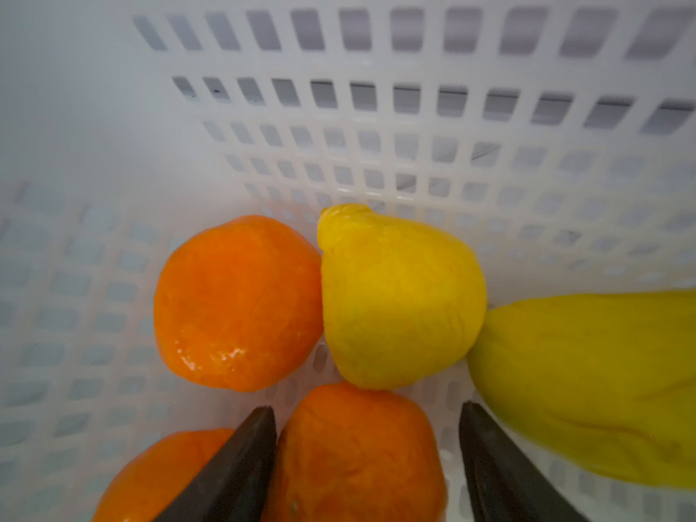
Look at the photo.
The distance from the camera to the lemon-shaped yellow fruit at (399, 297) is 8 cm.
Comparing the surface at (681, 164) and the surface at (58, 129), the smaller distance from the camera belongs to the surface at (681, 164).
The segment joining the surface at (47, 480) and the lemon-shaped yellow fruit at (399, 297) has a length of 12 cm.
The surface at (47, 480) lies at roughly 10 cm from the camera.
distance from the surface at (58, 129) to the surface at (310, 499) is roughly 12 cm
The image puts the surface at (97, 109) at a depth of 9 cm.
The range from the camera to the surface at (312, 473) is 8 cm.
